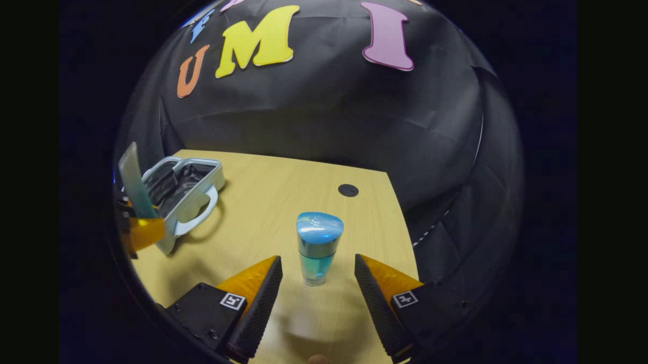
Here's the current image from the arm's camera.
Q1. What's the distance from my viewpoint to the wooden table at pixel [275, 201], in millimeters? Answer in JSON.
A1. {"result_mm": 408}

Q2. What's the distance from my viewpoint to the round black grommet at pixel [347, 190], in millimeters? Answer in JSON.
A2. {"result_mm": 477}

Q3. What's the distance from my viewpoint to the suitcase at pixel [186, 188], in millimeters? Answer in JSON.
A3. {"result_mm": 407}

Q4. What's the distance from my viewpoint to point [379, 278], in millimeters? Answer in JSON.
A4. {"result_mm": 96}

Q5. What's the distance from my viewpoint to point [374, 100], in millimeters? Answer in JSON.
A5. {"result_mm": 512}

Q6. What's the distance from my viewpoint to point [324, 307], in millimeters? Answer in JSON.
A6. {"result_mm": 196}

